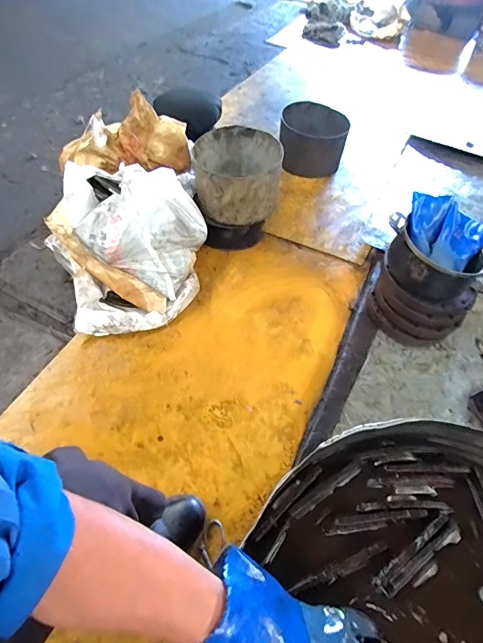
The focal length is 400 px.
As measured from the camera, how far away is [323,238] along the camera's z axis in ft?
4.728

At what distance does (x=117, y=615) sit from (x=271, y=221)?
4.293 feet

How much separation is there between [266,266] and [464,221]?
0.585m

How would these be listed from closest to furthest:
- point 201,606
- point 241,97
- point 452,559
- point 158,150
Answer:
point 201,606 → point 452,559 → point 158,150 → point 241,97

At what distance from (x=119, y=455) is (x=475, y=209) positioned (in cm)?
160.1

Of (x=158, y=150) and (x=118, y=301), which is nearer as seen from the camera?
(x=118, y=301)

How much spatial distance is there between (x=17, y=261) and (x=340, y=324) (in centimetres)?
102.7

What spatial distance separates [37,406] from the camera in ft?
3.228

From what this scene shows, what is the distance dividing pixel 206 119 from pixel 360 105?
1043mm

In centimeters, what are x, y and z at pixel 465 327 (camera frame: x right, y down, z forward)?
(67.0, 1.8, 120.9)

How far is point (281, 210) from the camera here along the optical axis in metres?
1.512

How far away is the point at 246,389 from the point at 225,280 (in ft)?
1.331

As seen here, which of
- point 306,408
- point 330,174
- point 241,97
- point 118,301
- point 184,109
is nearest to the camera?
point 306,408

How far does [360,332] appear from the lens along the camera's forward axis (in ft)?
3.798

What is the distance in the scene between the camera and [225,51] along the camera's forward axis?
8.037 ft

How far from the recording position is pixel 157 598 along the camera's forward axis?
33.9cm

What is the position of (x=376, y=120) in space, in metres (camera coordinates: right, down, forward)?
(0.677, -1.010, 2.026)

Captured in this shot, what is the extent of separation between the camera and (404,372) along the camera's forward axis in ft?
3.601

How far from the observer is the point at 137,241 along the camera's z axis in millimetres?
1128

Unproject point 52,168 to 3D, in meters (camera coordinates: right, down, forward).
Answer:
(-0.727, -0.587, 1.552)

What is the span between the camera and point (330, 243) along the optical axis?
142.9cm

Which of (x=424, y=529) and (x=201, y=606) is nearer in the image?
(x=201, y=606)

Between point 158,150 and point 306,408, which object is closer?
point 306,408
